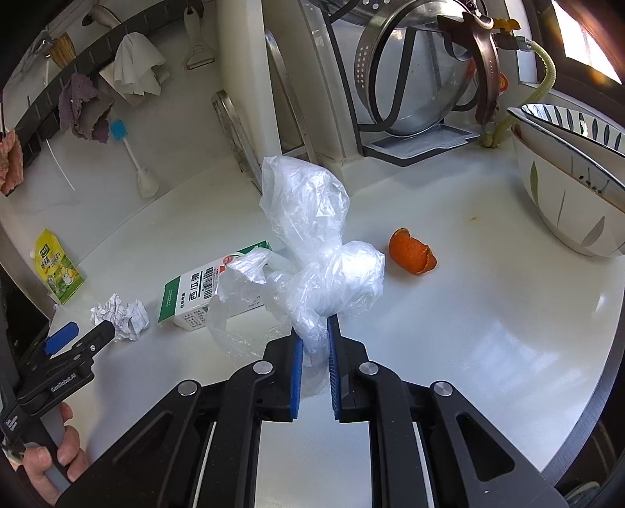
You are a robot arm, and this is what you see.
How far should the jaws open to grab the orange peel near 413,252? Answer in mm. 25
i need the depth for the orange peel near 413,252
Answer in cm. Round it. 17
